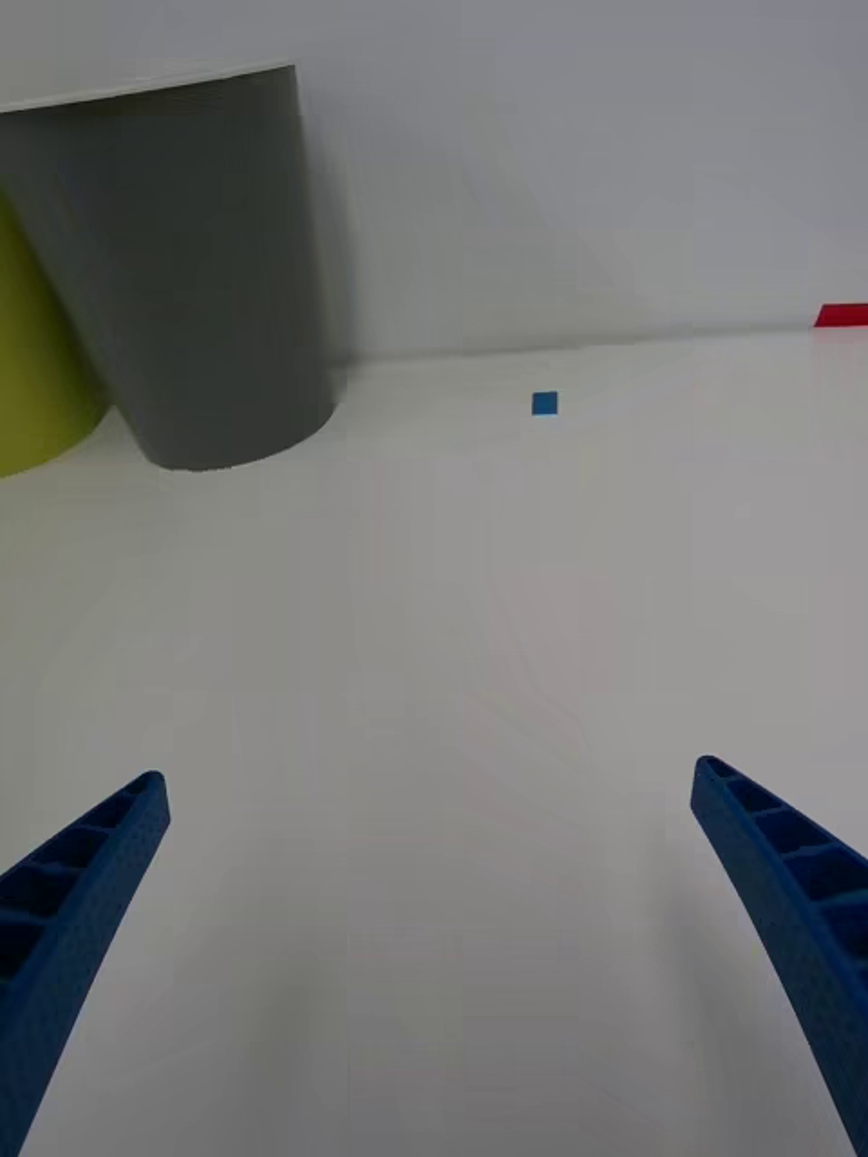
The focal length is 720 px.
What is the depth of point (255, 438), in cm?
49.5
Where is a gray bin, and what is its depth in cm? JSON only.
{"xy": [188, 255], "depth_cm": 40.8}
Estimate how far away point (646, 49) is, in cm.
46.9
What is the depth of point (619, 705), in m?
0.295
